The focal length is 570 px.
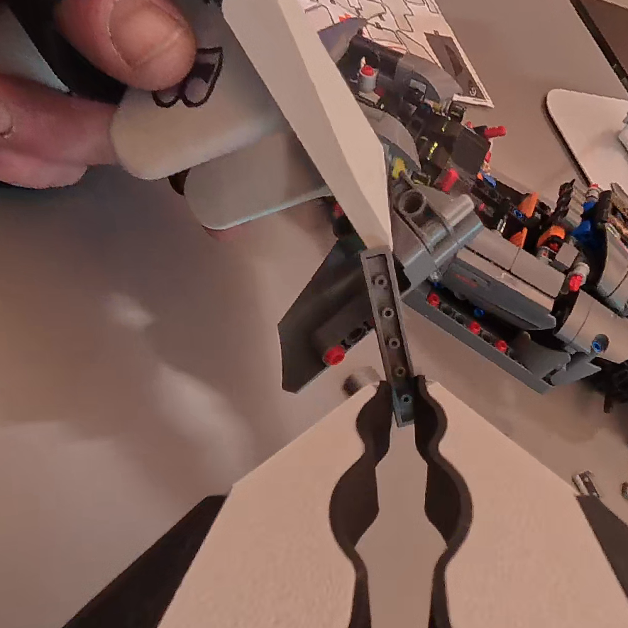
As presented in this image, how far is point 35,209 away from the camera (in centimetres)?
23.5

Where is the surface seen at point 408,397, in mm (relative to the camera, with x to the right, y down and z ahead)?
(24, 22, 140)

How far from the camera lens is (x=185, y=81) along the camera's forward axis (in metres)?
0.17

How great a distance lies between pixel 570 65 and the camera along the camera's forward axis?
1.619 ft

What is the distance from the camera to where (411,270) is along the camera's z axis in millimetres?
150

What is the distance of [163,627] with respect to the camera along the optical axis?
0.07m

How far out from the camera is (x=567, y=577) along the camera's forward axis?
0.226ft

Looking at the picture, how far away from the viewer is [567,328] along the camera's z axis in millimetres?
247

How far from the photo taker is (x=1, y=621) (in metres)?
0.15

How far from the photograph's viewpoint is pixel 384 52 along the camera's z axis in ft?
0.98
